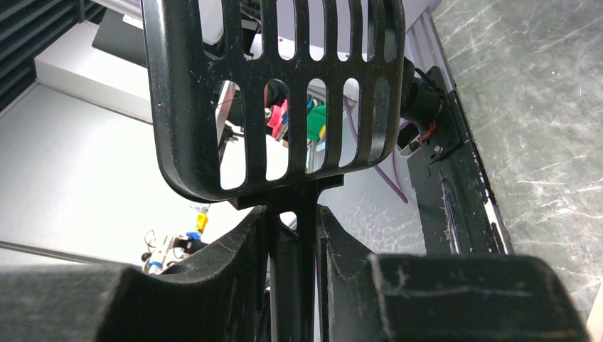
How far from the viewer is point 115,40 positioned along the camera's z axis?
894mm

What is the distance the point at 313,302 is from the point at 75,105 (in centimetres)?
394.5

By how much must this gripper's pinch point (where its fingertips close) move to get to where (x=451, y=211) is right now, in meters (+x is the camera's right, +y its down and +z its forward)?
(0.213, 0.042, 0.291)

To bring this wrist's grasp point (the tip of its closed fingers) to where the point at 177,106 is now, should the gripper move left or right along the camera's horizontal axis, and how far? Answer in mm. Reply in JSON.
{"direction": "left", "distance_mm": 34}

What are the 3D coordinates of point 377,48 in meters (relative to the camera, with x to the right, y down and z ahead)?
(0.028, -0.048, 0.123)

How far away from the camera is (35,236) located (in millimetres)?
2526

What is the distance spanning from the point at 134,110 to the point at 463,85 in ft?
11.889

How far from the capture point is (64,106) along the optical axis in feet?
10.220

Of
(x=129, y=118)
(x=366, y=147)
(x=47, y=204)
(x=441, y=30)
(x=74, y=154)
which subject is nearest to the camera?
(x=366, y=147)

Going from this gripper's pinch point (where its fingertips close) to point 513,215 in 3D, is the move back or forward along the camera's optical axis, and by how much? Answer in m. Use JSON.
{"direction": "forward", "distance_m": 0.212}

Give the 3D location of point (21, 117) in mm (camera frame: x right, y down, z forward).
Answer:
(-2694, -493, 2881)

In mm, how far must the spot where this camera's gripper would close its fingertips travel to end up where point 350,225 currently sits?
561

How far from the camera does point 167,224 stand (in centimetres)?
301.7

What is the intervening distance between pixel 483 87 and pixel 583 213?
0.238 m

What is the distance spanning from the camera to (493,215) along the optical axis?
0.385 meters

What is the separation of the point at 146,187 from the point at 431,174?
3188 millimetres

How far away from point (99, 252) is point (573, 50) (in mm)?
3257

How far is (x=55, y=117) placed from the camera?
3.025 m

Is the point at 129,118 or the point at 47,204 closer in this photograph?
the point at 47,204

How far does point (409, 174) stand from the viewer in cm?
55.7

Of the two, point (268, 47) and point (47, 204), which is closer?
point (268, 47)

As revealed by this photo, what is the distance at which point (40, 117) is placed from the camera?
2.958 metres

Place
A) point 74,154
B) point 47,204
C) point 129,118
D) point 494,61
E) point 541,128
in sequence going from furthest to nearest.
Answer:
point 129,118 > point 74,154 > point 47,204 > point 494,61 > point 541,128

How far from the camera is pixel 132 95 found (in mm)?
3225

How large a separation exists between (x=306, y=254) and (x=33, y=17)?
3767mm

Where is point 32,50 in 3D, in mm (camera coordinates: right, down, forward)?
(-2585, -1120, 2873)

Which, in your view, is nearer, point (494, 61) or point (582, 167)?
point (582, 167)
